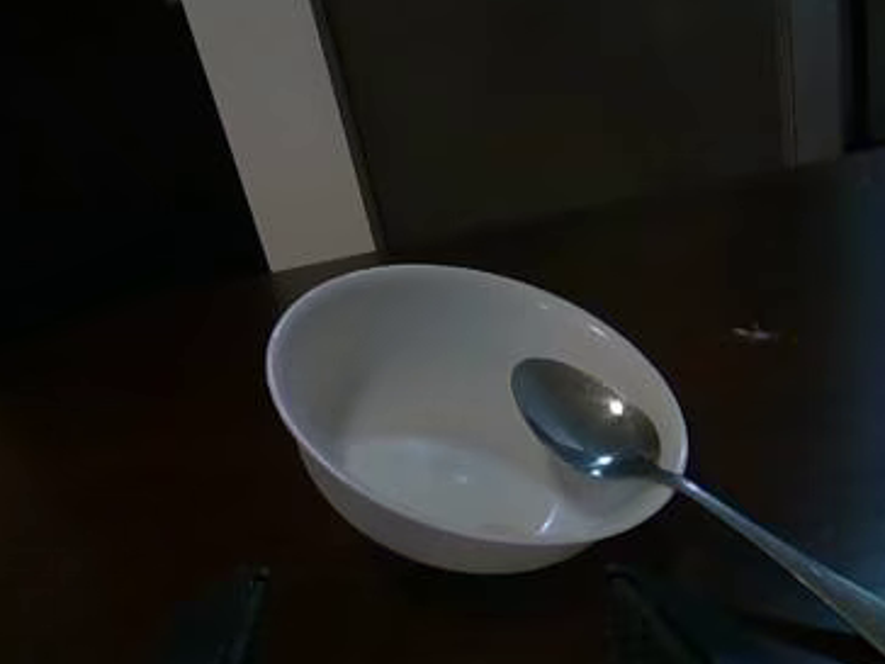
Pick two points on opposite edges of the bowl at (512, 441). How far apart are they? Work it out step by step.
Physical size ≈ 15.0 cm
Edges: (277, 324), (653, 512)
Apparent size = √((653 − 277)² + (512 − 324)²) = 420 px
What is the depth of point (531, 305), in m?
0.40
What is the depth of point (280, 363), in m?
0.36
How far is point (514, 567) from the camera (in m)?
0.33
